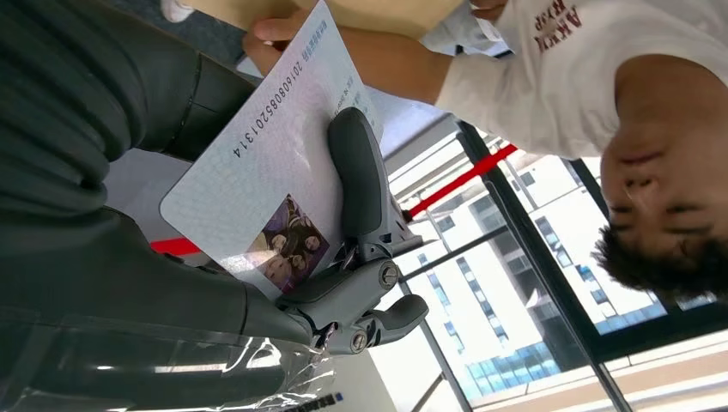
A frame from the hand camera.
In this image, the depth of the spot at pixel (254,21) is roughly 42.9 cm.
